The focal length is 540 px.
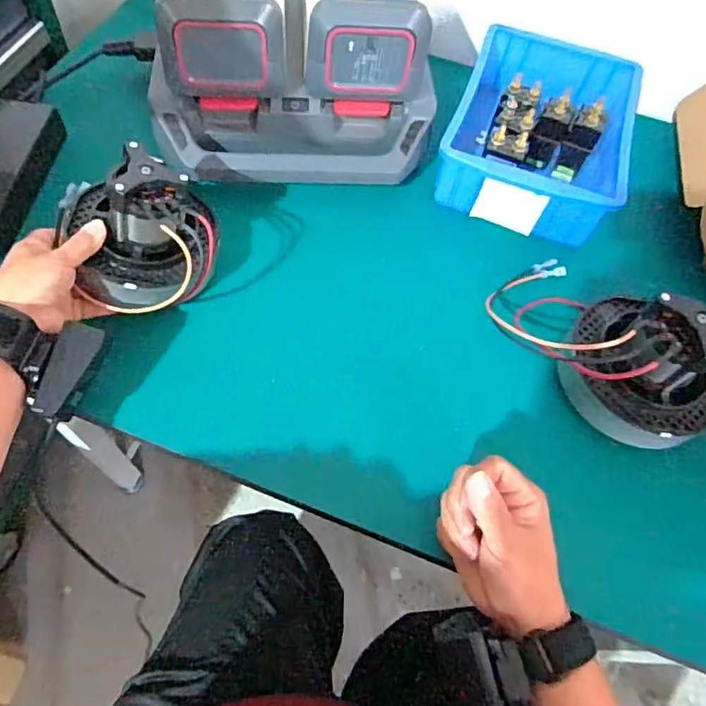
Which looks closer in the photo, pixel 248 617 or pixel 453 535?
pixel 453 535

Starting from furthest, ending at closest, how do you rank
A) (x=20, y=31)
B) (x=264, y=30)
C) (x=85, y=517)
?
(x=85, y=517) → (x=20, y=31) → (x=264, y=30)

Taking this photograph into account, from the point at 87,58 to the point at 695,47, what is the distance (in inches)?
49.21

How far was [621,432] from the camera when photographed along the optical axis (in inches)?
17.31

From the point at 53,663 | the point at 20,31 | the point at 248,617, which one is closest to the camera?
the point at 248,617

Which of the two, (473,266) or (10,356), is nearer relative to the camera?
(10,356)

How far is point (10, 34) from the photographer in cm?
63.2

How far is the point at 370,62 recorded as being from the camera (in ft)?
1.60

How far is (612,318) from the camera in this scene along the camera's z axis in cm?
46.4

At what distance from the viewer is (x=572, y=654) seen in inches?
13.85

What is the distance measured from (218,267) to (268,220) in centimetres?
7.5

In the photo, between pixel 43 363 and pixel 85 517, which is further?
pixel 85 517

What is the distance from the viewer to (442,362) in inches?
21.23

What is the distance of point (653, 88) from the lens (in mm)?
1272

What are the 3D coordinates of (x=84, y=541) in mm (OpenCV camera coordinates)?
(-561, 390, 1121)

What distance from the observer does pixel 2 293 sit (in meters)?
0.37

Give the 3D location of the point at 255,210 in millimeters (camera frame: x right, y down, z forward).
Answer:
(-99, -144, 534)

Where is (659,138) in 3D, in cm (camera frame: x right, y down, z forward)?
(35.3, -25.0, 63.4)

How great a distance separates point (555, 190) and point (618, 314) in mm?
130

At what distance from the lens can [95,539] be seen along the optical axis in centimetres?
112.7

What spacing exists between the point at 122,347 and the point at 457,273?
32.8 cm

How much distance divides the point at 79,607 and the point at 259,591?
65.7 centimetres

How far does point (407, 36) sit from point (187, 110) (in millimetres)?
219
